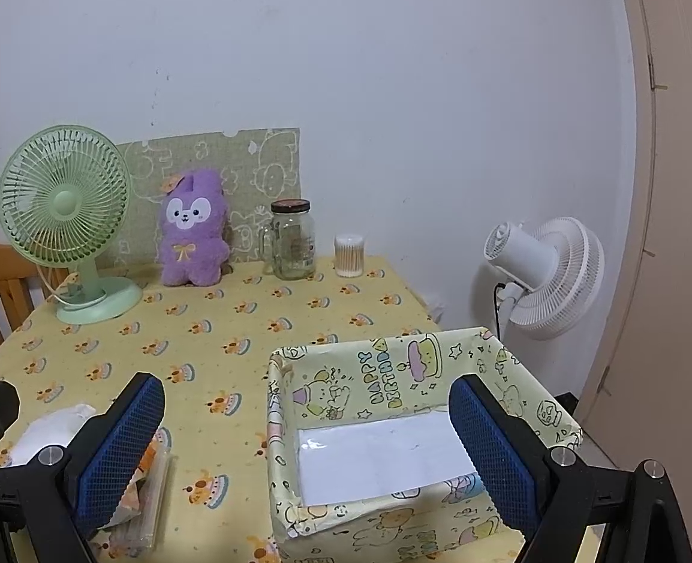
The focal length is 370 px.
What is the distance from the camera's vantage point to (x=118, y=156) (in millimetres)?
453

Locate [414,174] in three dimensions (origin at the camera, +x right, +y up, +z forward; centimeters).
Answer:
(15.7, 23.7, 79.4)

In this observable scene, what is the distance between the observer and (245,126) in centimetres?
68.0

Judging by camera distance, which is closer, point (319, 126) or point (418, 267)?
point (319, 126)

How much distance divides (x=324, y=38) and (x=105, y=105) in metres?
0.48

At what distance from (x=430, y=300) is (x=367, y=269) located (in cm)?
26.1

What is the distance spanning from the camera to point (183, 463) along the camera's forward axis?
0.28m

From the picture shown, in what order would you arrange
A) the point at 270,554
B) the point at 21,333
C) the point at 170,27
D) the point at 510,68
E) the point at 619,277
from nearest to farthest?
1. the point at 270,554
2. the point at 21,333
3. the point at 170,27
4. the point at 510,68
5. the point at 619,277

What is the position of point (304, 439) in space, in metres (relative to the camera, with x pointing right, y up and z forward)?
(-0.035, -0.142, 0.309)

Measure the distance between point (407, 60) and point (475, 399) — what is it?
79.4cm

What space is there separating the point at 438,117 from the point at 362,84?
0.19 metres

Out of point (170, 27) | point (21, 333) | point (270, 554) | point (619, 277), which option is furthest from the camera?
point (619, 277)

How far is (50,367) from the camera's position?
38.4 cm

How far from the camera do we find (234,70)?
0.63m

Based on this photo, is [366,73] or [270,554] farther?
[366,73]

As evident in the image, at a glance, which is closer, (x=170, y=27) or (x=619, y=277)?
(x=170, y=27)

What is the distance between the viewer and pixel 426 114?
0.75m

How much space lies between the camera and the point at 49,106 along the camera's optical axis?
1.778 ft

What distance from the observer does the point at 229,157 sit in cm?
69.6

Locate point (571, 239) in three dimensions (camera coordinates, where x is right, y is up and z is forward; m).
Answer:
(0.501, 0.089, 0.703)

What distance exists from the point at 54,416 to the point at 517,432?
0.35 meters

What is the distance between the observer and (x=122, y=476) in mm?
72

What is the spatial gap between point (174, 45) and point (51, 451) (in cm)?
78.3
